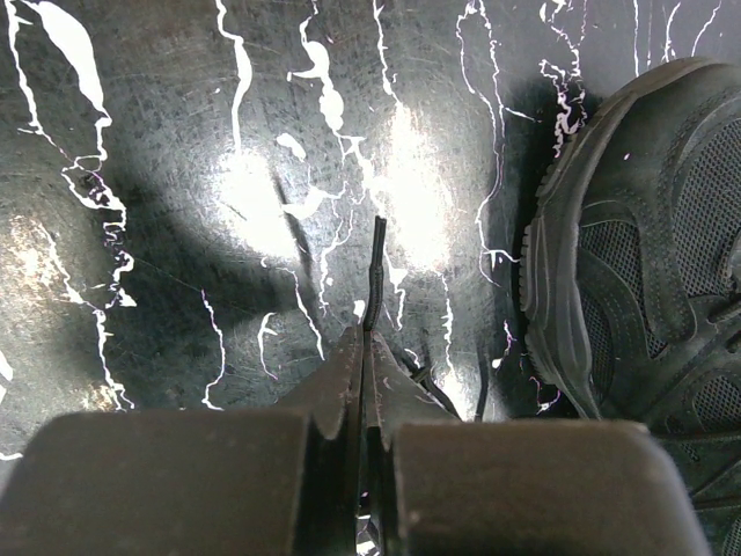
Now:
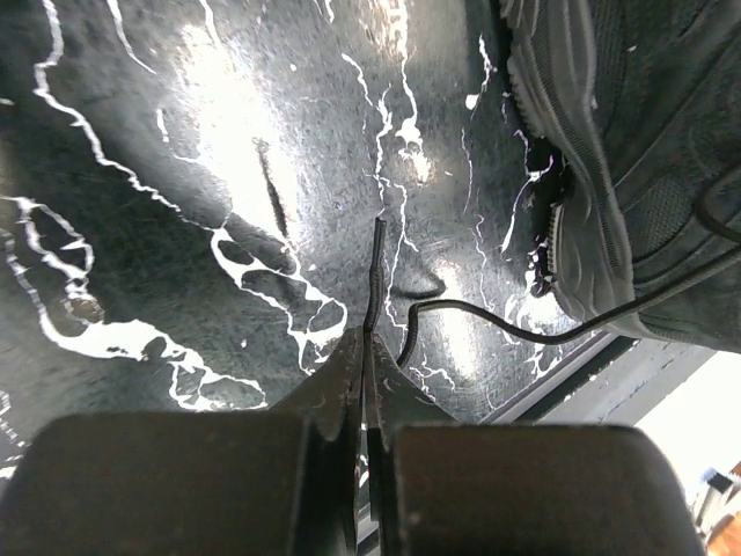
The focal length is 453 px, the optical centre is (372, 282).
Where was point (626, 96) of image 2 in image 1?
[616, 385]
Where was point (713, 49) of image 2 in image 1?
[676, 372]
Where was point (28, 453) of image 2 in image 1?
on the gripper
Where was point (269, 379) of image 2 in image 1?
out of view
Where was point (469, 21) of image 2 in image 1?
[497, 312]
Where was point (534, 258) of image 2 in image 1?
hidden
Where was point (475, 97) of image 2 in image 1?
[499, 360]
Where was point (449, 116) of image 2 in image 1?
[479, 375]
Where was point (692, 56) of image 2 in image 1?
[661, 373]
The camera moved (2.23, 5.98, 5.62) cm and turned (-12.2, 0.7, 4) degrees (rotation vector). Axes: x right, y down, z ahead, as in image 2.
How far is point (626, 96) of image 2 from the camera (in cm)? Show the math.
In image 1: (616, 385)
Lens distortion: small
Without the rotation = (616, 385) rotated by (12.2, -0.7, -4) degrees = (607, 270)
Parallax in y = 270 - 96 = 174 px
Pixels from centre = 270 - 282 = -12 px
Depth = (focal length × move down - pixels from centre × move ahead) / parallax = (453 × 5.98 - (-12) × 5.62) / 174 = (2708.94 - (-67.44)) / 174 = 2776.38 / 174 = 16.0 cm
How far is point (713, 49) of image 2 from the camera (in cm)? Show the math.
In image 1: (676, 372)
Lens distortion: small
Without the rotation = (676, 372) rotated by (12.2, -0.7, -4) degrees = (666, 253)
Parallax in y = 253 - 49 = 204 px
Pixels from centre = 253 - 282 = -29 px
Depth = (focal length × move down - pixels from centre × move ahead) / parallax = (453 × 5.98 - (-29) × 5.62) / 204 = (2708.94 - (-162.98)) / 204 = 2871.92 / 204 = 14.1 cm
